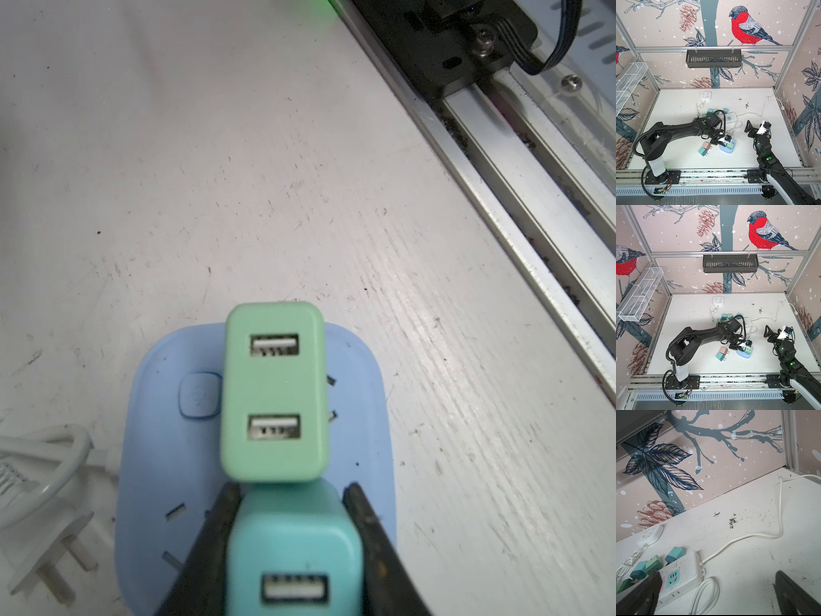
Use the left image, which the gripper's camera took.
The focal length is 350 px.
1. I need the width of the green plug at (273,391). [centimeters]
Approximately 2.5 cm.
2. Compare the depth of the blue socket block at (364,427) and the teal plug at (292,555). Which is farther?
The blue socket block.
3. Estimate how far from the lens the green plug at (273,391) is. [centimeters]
Approximately 8.3 cm.
